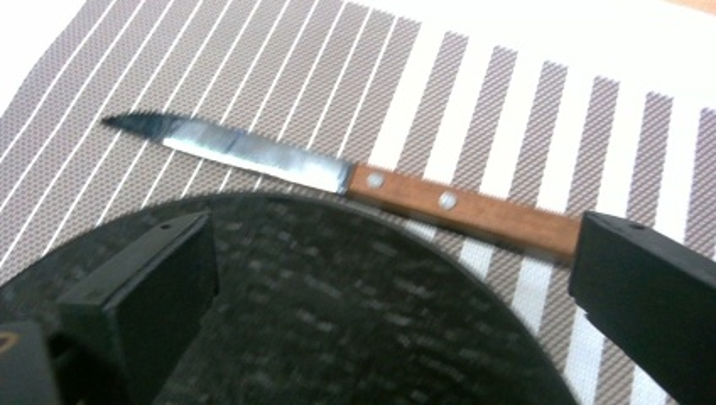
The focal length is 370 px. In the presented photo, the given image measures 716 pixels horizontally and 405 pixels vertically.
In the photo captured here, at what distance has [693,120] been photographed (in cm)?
15.5

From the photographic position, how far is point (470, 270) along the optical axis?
0.367 ft

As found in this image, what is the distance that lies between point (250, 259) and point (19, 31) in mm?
159

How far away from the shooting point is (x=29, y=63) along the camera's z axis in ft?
0.53

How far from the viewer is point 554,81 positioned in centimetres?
15.9

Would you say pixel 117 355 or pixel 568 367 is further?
pixel 568 367

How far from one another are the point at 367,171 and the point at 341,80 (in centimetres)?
4.9

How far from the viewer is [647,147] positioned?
5.93 inches

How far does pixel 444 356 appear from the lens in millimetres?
112

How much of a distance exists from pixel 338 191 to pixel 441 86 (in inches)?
2.59

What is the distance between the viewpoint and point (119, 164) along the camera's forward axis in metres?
0.15

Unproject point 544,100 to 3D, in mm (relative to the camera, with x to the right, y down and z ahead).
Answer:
(80, -44, 156)

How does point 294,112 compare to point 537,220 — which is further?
point 294,112

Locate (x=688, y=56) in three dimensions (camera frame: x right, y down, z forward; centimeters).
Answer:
(14.8, -6.5, 16.3)

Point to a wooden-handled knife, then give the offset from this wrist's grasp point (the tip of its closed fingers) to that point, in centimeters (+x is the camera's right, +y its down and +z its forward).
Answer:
(355,181), offset (-1.0, -1.4, 2.1)

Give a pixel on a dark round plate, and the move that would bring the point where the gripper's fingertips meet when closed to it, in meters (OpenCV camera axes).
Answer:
[294,311], offset (-0.029, 0.028, 0.005)

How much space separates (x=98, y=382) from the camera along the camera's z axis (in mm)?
58

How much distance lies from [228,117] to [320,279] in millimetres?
82

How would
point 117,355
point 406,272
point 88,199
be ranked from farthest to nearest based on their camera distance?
1. point 88,199
2. point 406,272
3. point 117,355

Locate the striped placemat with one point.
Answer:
[524,108]
